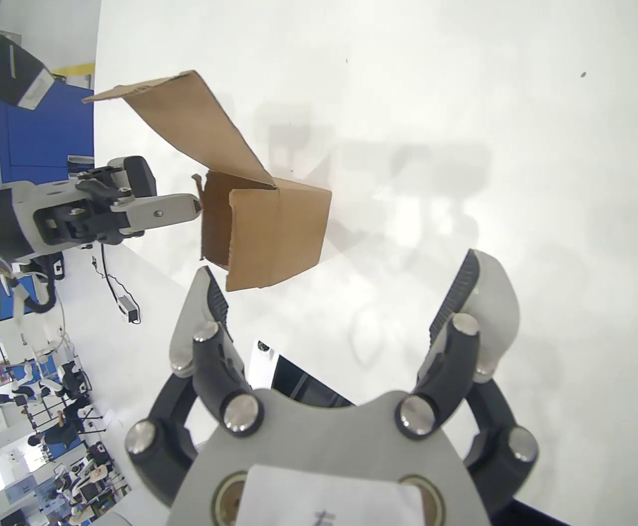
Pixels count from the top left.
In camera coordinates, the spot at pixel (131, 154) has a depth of 40.2 centimeters.
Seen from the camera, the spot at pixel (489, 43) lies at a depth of 16.2 centimeters.
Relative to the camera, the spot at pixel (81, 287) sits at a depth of 265.9 centimeters.
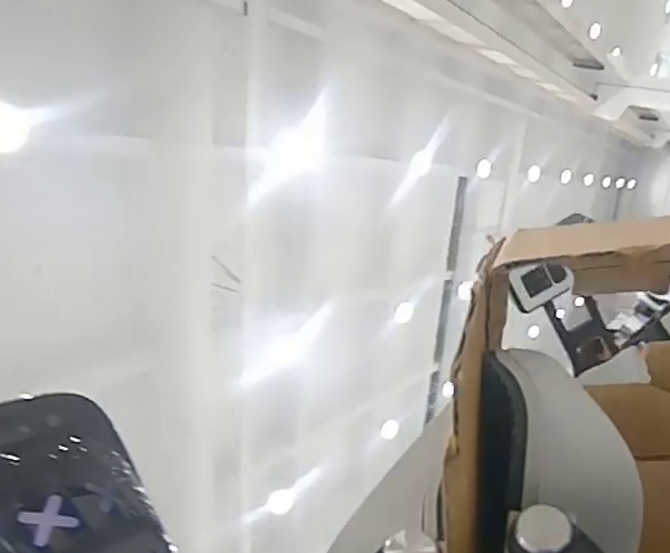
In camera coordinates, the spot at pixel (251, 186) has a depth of 460.1 centimeters.
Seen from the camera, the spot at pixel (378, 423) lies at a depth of 568.9 centimeters.
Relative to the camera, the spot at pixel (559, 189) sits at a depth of 713.4 centimeters.
